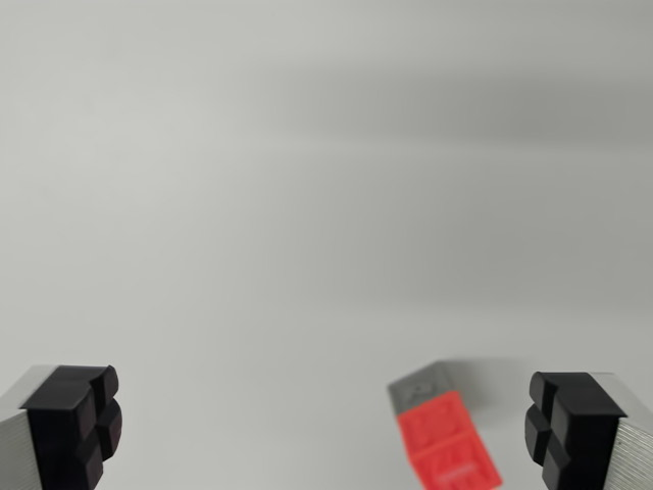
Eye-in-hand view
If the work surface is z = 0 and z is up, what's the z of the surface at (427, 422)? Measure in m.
0.077
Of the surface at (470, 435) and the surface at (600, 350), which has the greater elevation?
surface at (470, 435)
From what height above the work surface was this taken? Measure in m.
0.429
